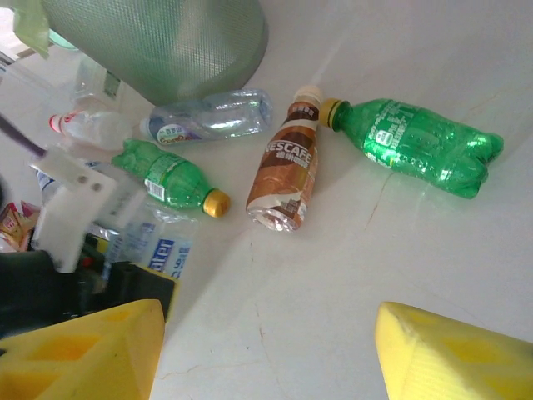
The green bottle seen at x=426, y=146 stays put; if you carried the yellow cap seen at x=217, y=203 there, would you move it right or left across the image?
Right

Vertically in the frame, which direction is the white cap seen at x=310, y=91 from the brown Nescafe bottle seen at x=281, y=187: down or up?
Up

quick check: the brown Nescafe bottle seen at x=281, y=187 to the left of gripper? Return a boolean.
False

